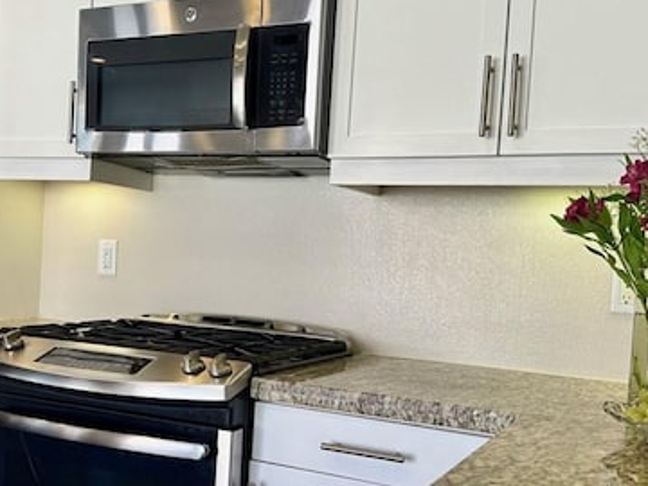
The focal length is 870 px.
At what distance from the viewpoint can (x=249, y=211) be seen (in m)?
2.58

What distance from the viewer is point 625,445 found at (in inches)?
53.5

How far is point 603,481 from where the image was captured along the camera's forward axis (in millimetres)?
1123

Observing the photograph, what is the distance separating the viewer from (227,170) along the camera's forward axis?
254 centimetres

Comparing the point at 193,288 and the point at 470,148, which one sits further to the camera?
the point at 193,288

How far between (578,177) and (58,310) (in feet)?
5.83

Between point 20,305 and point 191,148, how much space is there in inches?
39.9

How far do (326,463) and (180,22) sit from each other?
1.19 metres

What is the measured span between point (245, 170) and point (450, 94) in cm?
73

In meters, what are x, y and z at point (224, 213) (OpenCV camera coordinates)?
(-0.30, -0.09, 2.61)

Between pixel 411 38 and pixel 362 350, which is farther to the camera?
pixel 362 350

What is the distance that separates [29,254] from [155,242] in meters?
0.48

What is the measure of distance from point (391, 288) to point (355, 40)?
26.8 inches

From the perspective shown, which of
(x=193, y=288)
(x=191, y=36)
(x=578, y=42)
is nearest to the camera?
(x=578, y=42)

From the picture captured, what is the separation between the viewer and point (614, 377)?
7.04 feet

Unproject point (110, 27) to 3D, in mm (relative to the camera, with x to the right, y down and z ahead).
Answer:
(-578, -581, 2359)

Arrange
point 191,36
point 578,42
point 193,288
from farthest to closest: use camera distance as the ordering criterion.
point 193,288
point 191,36
point 578,42

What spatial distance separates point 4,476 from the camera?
6.66 feet

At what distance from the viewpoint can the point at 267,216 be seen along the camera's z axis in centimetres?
255

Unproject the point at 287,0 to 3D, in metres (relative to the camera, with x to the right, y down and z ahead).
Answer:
(-0.09, -0.59, 2.14)

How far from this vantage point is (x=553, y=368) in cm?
221

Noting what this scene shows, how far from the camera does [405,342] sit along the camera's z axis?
2.37 meters

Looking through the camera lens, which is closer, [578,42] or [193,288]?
[578,42]
